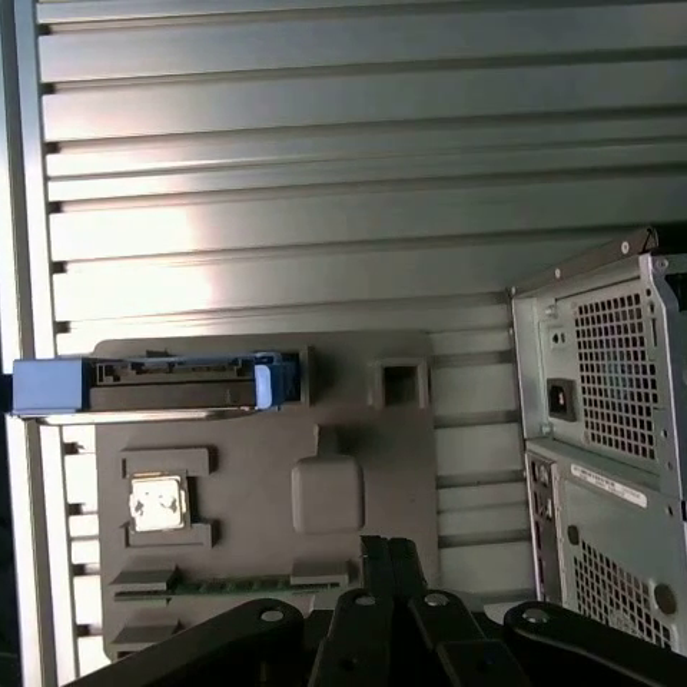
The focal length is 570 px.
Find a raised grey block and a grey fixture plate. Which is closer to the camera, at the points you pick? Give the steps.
Raised grey block: pixel (325, 494), depth ≈ 22.8 cm
Grey fixture plate: pixel (361, 444), depth ≈ 36.9 cm
Depths: 22.8 < 36.9
Closer: raised grey block
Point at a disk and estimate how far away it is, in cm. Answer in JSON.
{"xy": [146, 388], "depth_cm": 21.7}
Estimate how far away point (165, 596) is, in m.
0.34
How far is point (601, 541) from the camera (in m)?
0.27
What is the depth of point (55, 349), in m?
0.37
